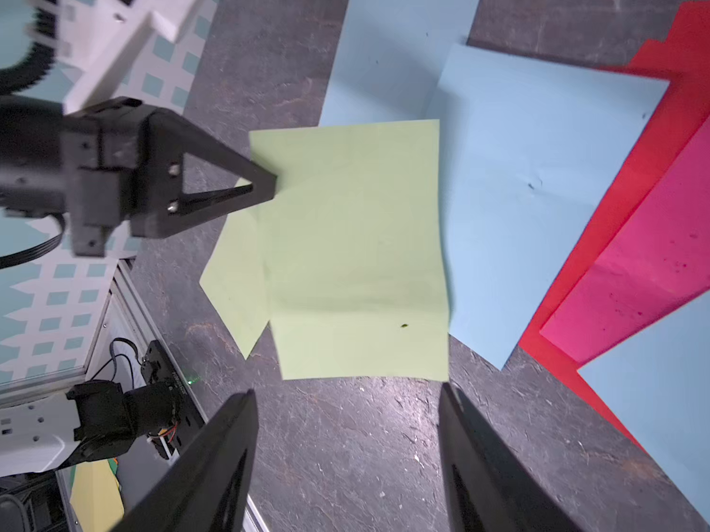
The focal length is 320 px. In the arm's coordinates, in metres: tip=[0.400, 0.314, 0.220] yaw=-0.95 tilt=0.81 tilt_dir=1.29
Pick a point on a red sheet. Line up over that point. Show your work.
Red sheet: pixel (702, 77)
Where the gripper would land: (478, 334)
Gap right in the picture ≈ 0.141 m
Gap up in the picture ≈ 0.158 m
Picture right, in the arm's axes = (cos(yaw), sin(yaw)) = (cos(-0.95), sin(-0.95)) = (0.582, -0.813)
Picture up, in the arm's axes = (-sin(yaw), cos(yaw)) = (0.813, 0.582)
Move = gap right × picture right + gap up × picture up = 0.141 × (0.582, -0.813) + 0.158 × (0.813, 0.582) = (0.211, -0.023) m
Target = tip + move = (0.400, 0.314) + (0.211, -0.023) = (0.611, 0.291) m
Length of the move = √(0.211² + (-0.023)²) = 0.212 m
Lined up to begin with (within 0.02 m)? 0.212 ≥ 0.02, so no
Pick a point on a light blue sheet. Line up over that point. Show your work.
Light blue sheet: pixel (543, 124)
Where the gripper would land: (478, 334)
Gap right in the picture ≈ 0.056 m
Gap up in the picture ≈ 0.153 m
Picture right, in the arm's axes = (cos(yaw), sin(yaw)) = (cos(-0.95), sin(-0.95)) = (0.582, -0.813)
Picture up, in the arm's axes = (-sin(yaw), cos(yaw)) = (0.813, 0.582)
Move = gap right × picture right + gap up × picture up = 0.056 × (0.582, -0.813) + 0.153 × (0.813, 0.582) = (0.157, 0.044) m
Target = tip + move = (0.400, 0.314) + (0.157, 0.044) = (0.557, 0.358) m
Length of the move = √(0.157² + 0.044²) = 0.163 m
Lined up to begin with (within 0.02 m)? 0.163 ≥ 0.02, so no
